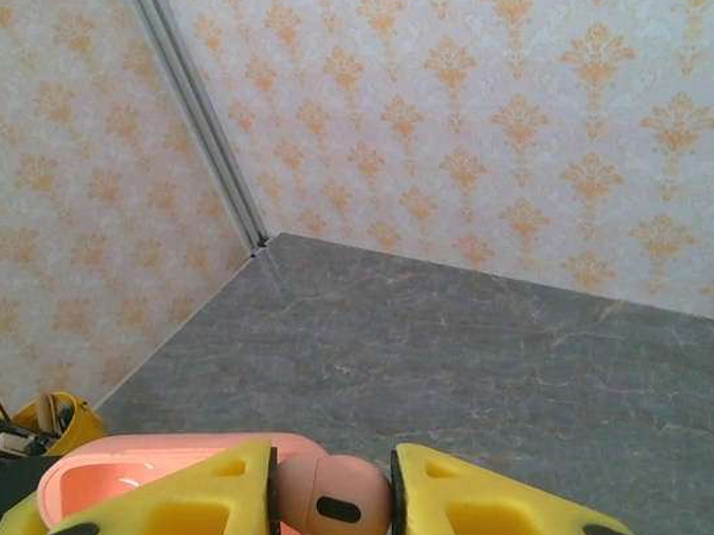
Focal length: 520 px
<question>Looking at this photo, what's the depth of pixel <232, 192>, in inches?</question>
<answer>Roughly 34.9 inches from the viewpoint.</answer>
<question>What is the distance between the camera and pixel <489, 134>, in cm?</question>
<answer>I'd estimate 57.3 centimeters.</answer>
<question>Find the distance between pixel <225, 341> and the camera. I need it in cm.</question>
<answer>73.1 centimeters or so.</answer>
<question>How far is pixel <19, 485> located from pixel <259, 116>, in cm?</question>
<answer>My estimate is 70.4 centimeters.</answer>
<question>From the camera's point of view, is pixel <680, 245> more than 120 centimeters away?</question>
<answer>No</answer>
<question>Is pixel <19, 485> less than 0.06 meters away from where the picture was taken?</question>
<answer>No</answer>
